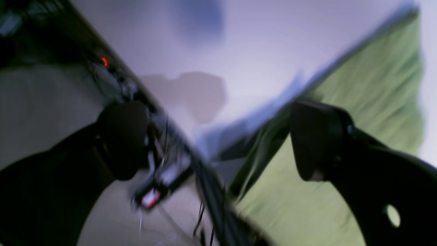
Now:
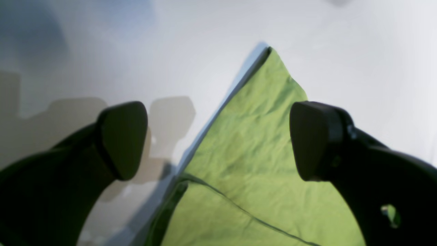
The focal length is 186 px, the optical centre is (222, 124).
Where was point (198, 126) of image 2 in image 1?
[325, 56]
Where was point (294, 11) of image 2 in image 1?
out of view
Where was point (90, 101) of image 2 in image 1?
out of view
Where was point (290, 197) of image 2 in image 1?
hidden
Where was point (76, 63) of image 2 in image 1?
out of view
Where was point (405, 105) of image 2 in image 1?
out of view
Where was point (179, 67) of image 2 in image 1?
out of view
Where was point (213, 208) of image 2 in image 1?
hidden
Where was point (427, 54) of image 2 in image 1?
out of view
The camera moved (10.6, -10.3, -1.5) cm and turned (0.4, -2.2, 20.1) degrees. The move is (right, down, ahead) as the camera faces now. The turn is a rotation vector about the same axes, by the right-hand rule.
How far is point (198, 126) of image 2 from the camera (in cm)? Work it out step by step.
Match in image 1: (325, 56)
Lens distortion: small
Without the rotation = (325, 56) rotated by (-0.4, 2.2, -20.1) degrees = (304, 23)
Disparity in x = 304 - 198 = 106 px
Pixels from centre = 304 - 222 = 82 px
Depth = (focal length * move right - pixels from centre * move ahead) / disparity = (186 * 10.6 - 82 * (-1.5)) / 106 = (1971.6 - (-123)) / 106 = 2094.6 / 106 = 19.8 cm
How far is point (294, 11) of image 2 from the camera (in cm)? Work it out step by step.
Match in image 1: out of view, so can't triangulate
Estimated depth: about 21.2 cm
